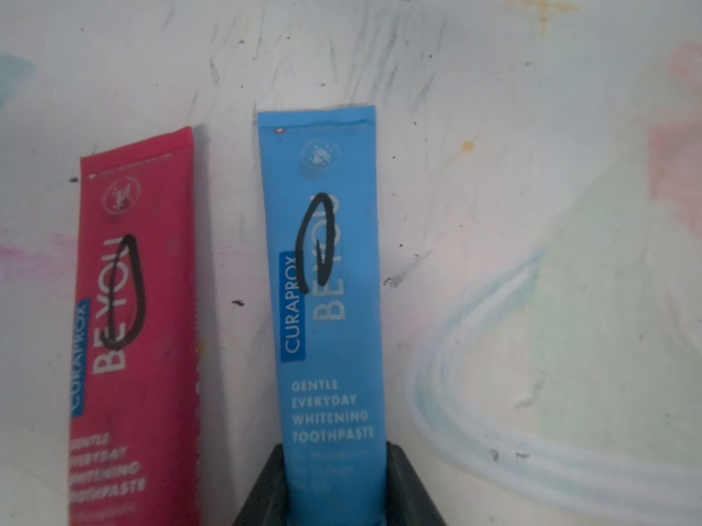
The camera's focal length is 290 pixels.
how far away is the scribble at <316, 236> from the camera in this shot
[A] 1.8 in
[B] 3.4 in

B

Compute the depth of the blue tube at <326, 291> in camera coordinates.
[A] 9.7 in
[B] 16.7 in
[C] 5.6 in
[D] 3.2 in

D

What's the distance from my viewpoint to the red tube at <139, 327>?
[A] 3.6 in
[B] 5.7 in

A

What depth does the camera see the spot at <585, 77> at?
[A] 5.1 in
[B] 2.9 in

A

If I'm looking through this camera, how far away is the spot at <145, 241>?
[A] 2.5 in
[B] 3.9 in

B

